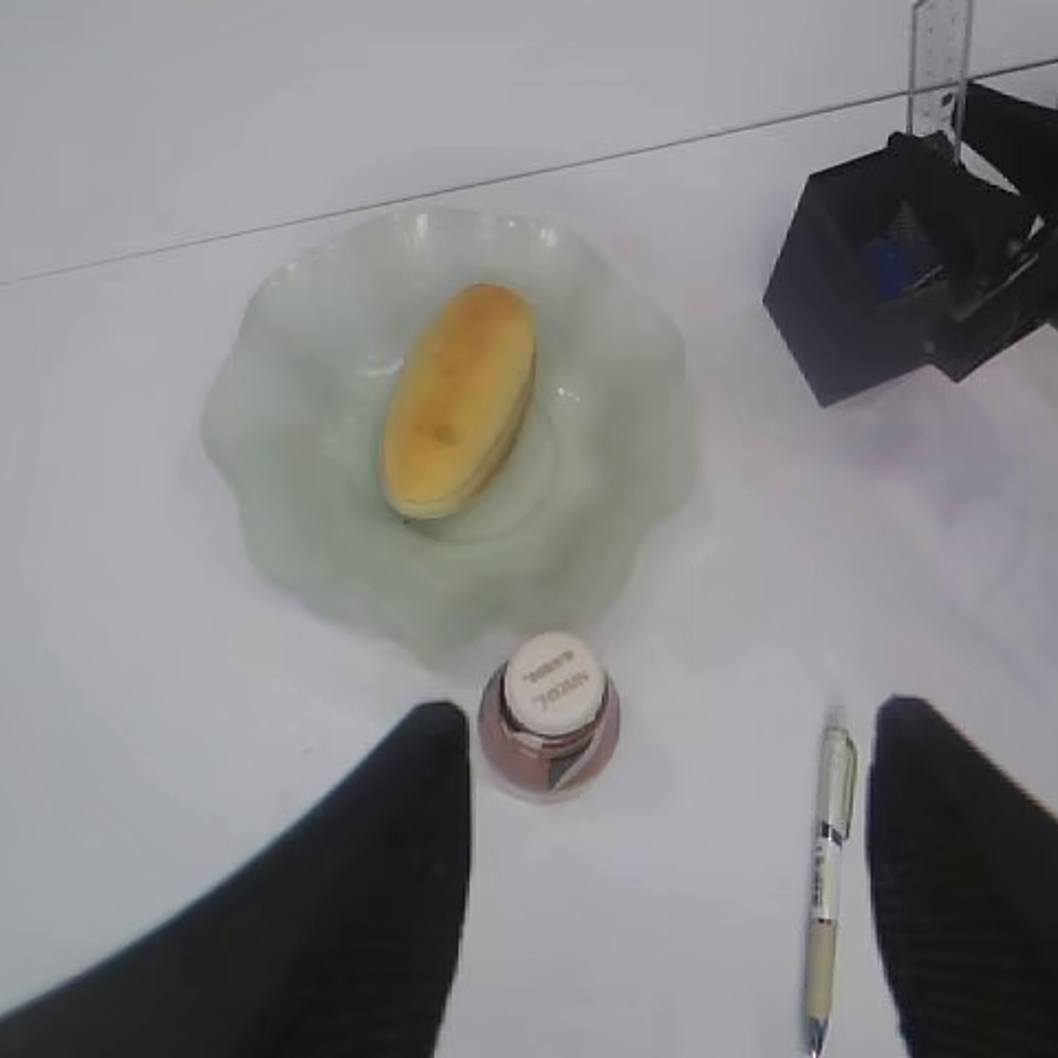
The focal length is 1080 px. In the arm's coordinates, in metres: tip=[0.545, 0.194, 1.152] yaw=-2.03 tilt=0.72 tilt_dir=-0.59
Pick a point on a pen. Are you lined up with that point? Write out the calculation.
Pen: at (838, 754)
Going straight down, the gripper lands at: (560, 856)
Gap right in the image ≈ 0.127 m
Gap up in the image ≈ 0.046 m
Image right, in the arm's axes = (cos(yaw), sin(yaw)) = (cos(-2.03), sin(-2.03)) = (-0.443, -0.896)
Image up, in the arm's axes = (-sin(yaw), cos(yaw)) = (0.896, -0.443)
Move = gap right × image right + gap up × image up = 0.127 × (-0.443, -0.896) + 0.046 × (0.896, -0.443) = (-0.015, -0.134) m
New position = tip + move = (0.545, 0.194) + (-0.015, -0.134) = (0.530, 0.060) m
Length of the move = √((-0.015)² + (-0.134)²) = 0.135 m
Lined up (within 0.02 m)? 0.135 ≥ 0.02, so no
